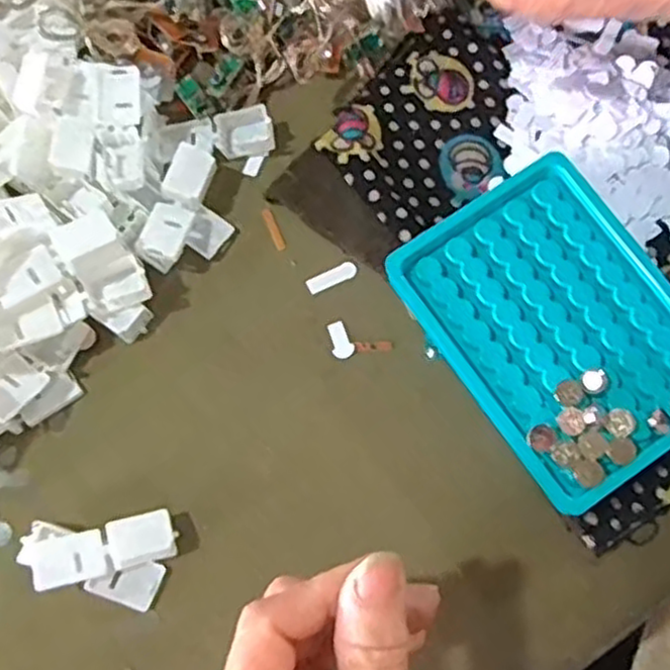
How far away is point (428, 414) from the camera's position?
1.061 ft

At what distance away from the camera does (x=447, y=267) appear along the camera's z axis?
12.45 inches

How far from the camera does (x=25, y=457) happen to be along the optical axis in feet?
1.08

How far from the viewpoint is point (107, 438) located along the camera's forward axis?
33.2cm

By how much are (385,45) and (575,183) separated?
0.12 meters

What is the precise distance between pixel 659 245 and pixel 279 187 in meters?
0.18

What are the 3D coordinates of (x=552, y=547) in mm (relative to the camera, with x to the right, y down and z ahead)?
(93, 91, 305)

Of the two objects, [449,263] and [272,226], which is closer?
[449,263]

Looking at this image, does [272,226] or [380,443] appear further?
[272,226]

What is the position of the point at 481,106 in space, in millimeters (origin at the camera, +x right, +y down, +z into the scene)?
(71, -109, 357)

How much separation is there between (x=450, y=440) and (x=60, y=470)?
0.17 meters

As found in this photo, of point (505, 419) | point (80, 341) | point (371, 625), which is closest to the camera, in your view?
point (371, 625)

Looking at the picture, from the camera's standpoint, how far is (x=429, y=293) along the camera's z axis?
0.31 metres

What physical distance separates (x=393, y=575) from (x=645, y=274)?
0.18 metres

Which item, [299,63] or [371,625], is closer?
[371,625]

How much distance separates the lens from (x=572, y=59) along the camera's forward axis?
35.3 cm

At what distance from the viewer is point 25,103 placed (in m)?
0.34

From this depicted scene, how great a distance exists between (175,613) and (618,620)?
0.609ft

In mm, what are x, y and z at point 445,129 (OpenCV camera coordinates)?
(54, -97, 357)

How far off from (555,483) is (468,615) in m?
0.07

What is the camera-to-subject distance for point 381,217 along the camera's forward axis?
34.5cm

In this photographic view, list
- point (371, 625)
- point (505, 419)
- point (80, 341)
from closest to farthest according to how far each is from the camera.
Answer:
point (371, 625)
point (505, 419)
point (80, 341)

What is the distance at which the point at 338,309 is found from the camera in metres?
0.34
